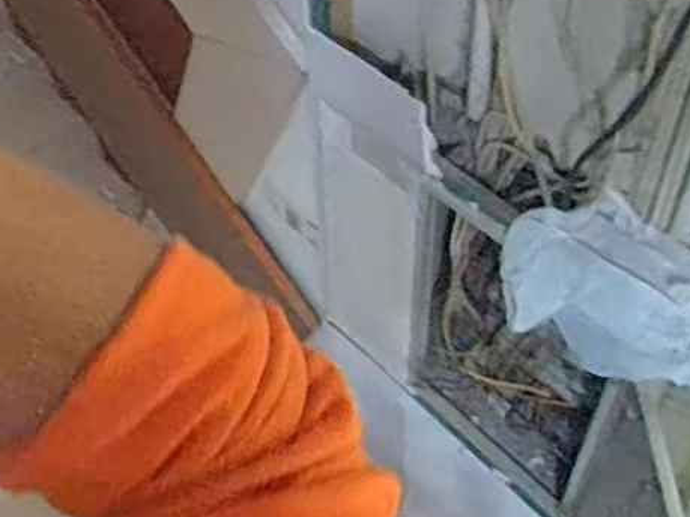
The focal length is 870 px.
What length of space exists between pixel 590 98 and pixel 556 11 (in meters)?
0.155

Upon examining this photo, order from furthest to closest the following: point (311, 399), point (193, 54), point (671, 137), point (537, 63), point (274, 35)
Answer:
point (193, 54)
point (274, 35)
point (537, 63)
point (671, 137)
point (311, 399)

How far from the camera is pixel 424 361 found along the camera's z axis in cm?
217.1

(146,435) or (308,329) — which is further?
(308,329)

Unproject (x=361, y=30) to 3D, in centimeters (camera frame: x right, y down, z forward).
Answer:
(3.4, -47.4, 179.9)

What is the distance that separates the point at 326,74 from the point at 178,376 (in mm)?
1731

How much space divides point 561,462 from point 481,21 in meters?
1.056

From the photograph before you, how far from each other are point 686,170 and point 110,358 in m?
1.315

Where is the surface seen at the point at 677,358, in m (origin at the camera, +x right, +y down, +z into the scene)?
(0.546, 0.164, 1.424)

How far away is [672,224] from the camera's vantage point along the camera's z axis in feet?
4.820

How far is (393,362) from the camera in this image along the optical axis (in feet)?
7.533

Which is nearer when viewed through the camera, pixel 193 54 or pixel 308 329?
pixel 193 54

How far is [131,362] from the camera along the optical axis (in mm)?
234

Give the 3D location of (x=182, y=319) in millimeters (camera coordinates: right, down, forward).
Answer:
(-46, 17, 246)

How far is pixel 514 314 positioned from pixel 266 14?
90.2cm

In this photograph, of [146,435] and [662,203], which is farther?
[662,203]

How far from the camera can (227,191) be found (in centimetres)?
259.0

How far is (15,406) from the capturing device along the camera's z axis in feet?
0.760

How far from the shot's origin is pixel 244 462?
0.804 ft

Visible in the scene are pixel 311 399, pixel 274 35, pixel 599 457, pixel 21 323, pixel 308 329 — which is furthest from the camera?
pixel 308 329

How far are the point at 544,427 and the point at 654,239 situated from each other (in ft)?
2.324

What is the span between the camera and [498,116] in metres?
1.664

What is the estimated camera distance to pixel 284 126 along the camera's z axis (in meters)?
2.159
